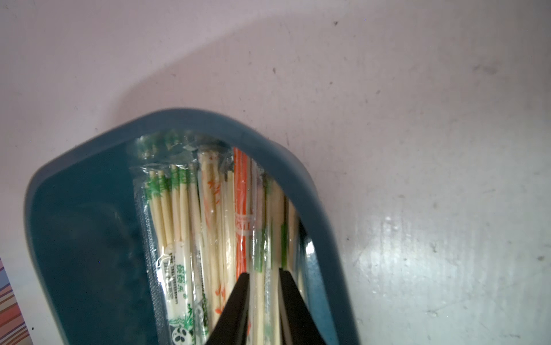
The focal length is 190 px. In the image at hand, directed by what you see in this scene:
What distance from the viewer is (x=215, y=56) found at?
0.117m

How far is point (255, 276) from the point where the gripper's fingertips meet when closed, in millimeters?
25

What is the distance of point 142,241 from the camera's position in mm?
152

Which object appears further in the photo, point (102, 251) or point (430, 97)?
point (102, 251)

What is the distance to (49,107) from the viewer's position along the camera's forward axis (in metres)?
0.179

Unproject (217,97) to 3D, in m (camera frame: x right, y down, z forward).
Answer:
(-0.032, -0.044, 0.123)

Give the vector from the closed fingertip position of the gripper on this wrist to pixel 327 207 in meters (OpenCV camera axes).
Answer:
(0.034, -0.032, 0.018)

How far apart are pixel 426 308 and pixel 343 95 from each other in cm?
11.7

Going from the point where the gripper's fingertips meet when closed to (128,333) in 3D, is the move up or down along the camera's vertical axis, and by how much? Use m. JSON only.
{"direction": "down", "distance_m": 0.061}

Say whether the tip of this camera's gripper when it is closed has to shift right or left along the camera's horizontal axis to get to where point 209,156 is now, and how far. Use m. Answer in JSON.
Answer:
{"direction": "left", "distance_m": 0.036}

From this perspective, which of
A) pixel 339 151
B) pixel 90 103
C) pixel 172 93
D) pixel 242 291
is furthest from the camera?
pixel 90 103

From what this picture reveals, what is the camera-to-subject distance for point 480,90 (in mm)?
82

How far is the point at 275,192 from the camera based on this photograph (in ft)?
0.335

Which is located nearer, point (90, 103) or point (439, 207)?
point (439, 207)

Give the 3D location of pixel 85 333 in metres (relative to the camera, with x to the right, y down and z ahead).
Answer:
(-0.118, 0.097, 0.124)

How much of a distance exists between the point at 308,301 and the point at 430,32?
0.119 metres

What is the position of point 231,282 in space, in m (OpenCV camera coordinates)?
(-0.024, 0.067, 0.126)

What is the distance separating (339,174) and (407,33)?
2.62 inches

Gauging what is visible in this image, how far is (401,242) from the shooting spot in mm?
103

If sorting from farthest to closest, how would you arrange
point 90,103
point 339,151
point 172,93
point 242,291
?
point 90,103, point 172,93, point 339,151, point 242,291

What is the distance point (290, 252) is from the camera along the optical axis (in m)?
0.107

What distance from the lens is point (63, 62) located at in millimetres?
163

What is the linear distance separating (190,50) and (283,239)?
12.1 centimetres

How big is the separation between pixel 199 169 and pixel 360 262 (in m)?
0.110

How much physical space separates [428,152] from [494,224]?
4.2 cm

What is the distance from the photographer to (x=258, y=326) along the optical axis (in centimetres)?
12.5
